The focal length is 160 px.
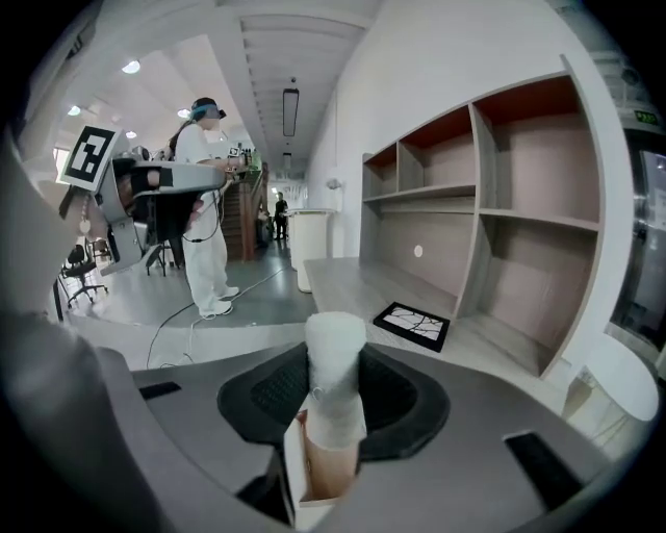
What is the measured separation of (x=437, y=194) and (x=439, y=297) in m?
0.332

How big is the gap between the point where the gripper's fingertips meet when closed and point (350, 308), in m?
0.310

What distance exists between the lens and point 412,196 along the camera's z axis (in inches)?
20.35

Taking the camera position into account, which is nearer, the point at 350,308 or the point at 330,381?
the point at 330,381

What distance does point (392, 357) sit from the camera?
3.07 inches

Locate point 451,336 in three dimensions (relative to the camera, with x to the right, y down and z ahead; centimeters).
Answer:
(24.8, 15.5, 28.0)

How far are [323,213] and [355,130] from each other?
0.760m

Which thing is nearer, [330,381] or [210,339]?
[330,381]

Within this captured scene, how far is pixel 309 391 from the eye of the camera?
92mm

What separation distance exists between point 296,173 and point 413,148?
386.7cm

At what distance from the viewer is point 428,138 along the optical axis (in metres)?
0.416

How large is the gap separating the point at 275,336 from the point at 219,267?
2.191ft

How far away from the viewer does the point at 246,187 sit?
2208mm

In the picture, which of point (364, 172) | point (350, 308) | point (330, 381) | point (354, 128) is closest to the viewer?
point (330, 381)

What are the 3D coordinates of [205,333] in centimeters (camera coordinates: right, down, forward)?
(-86.7, 45.1, 80.9)

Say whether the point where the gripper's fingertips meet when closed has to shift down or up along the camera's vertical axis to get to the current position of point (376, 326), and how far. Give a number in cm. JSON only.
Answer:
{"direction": "down", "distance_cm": 8.4}

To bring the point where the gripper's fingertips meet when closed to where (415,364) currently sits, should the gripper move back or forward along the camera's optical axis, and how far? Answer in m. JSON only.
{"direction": "back", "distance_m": 0.039}

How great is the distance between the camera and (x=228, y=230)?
2.683 meters

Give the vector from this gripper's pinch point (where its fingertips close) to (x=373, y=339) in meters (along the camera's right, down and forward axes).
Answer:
(0.079, 0.095, 0.185)

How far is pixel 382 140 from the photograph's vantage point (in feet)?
2.469

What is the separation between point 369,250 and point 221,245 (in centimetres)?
106.3

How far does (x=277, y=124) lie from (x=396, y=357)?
3.475 metres

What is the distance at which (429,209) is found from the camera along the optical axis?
0.533 m

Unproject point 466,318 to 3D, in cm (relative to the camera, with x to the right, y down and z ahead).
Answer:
(34.7, 14.1, 33.8)

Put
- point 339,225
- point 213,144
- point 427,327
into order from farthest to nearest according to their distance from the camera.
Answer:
point 213,144 > point 339,225 > point 427,327

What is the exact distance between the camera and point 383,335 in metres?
0.302

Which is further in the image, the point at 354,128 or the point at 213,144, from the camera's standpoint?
the point at 213,144
